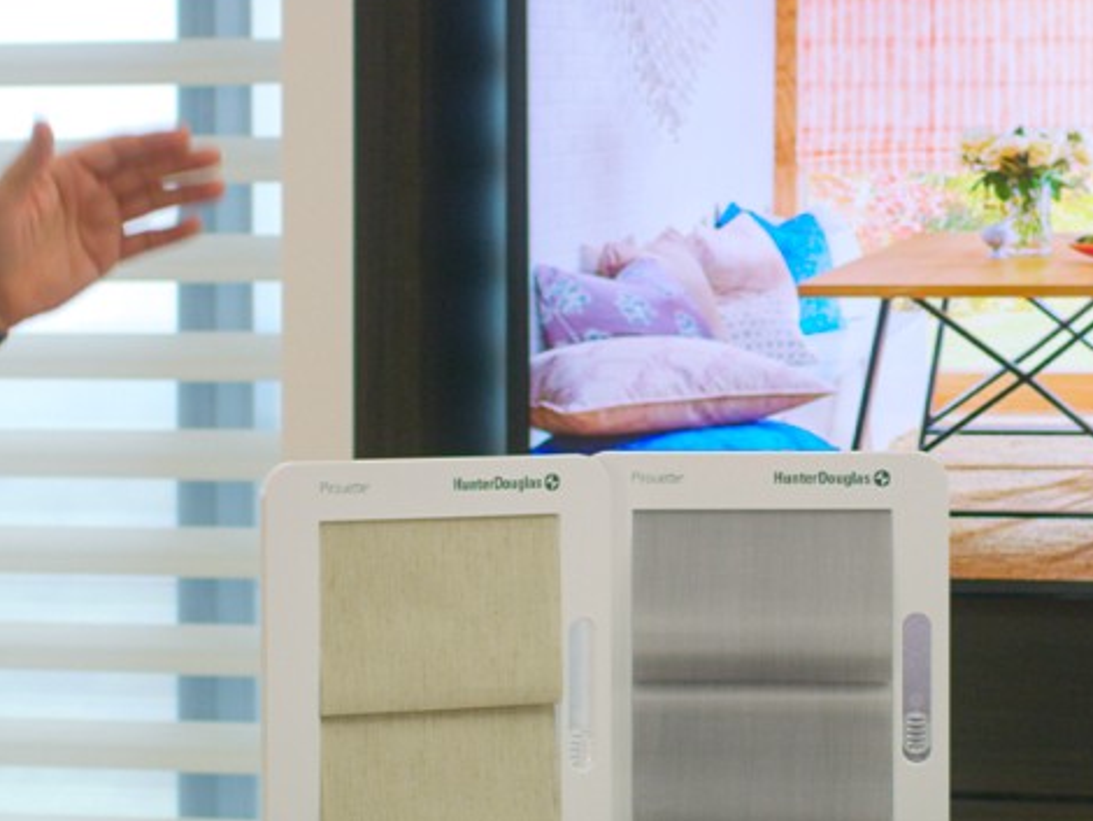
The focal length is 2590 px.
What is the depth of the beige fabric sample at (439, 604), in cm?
240.2
